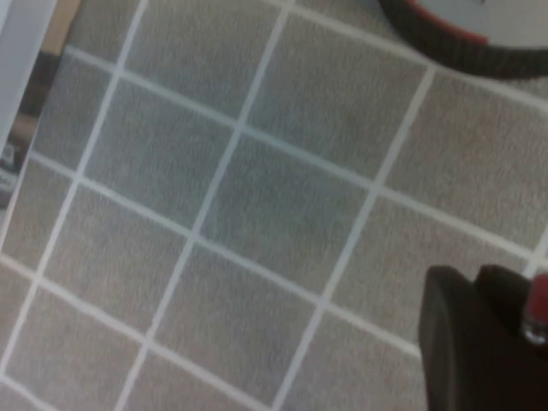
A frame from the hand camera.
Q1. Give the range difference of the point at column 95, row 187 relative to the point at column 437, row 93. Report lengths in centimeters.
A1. Looks like 3.1 centimetres.

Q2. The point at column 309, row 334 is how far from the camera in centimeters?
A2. 16.8 centimetres.

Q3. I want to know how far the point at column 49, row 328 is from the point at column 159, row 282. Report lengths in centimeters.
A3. Just about 4.8 centimetres.

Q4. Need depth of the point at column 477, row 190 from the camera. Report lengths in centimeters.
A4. Roughly 15.5 centimetres from the viewpoint.

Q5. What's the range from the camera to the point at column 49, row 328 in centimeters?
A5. It's roughly 19.4 centimetres from the lens.

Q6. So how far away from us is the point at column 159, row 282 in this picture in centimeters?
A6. Around 18.2 centimetres.

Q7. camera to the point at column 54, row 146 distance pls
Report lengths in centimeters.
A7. It's roughly 19.3 centimetres from the lens.

